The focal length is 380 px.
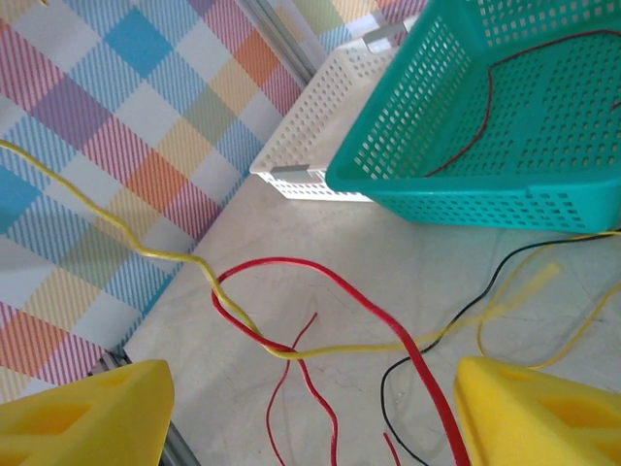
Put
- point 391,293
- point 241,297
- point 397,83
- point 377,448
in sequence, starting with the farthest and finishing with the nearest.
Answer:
point 241,297 > point 397,83 > point 391,293 > point 377,448

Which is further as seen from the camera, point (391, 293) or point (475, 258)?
point (391, 293)

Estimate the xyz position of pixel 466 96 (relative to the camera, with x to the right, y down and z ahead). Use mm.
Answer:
(207, -178, 488)

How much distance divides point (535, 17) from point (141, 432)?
571 mm

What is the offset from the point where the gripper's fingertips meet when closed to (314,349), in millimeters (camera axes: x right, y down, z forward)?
(8, 86, 311)

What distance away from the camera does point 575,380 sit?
0.25 meters

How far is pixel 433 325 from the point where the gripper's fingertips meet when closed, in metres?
0.27

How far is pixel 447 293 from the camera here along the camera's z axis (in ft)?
1.14

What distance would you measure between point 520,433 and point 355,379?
0.30 metres

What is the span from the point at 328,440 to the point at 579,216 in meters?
0.27

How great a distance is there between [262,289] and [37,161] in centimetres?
40.9

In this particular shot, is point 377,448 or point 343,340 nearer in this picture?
point 377,448

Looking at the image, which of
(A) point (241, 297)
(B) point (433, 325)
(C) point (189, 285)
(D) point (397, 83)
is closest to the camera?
(B) point (433, 325)

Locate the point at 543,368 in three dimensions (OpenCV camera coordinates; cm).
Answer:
(16.8, 9.5, 26.7)

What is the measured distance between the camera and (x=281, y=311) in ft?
1.55

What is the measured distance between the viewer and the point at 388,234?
437mm

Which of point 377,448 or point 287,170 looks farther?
point 287,170

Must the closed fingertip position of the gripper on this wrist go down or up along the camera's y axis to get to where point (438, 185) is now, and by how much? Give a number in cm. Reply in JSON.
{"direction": "up", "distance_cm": 7.1}

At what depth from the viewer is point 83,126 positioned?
63.6 centimetres

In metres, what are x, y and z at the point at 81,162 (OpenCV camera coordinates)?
(-0.380, -0.122, 0.641)

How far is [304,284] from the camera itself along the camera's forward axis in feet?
1.56

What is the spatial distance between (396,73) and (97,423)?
1.485 ft

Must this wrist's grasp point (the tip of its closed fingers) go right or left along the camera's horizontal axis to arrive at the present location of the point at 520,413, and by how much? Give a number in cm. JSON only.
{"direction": "right", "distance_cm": 3.6}

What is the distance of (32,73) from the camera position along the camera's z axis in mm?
584

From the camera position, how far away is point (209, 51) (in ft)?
2.49

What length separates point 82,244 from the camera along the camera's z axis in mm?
658

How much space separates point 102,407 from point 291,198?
553 mm
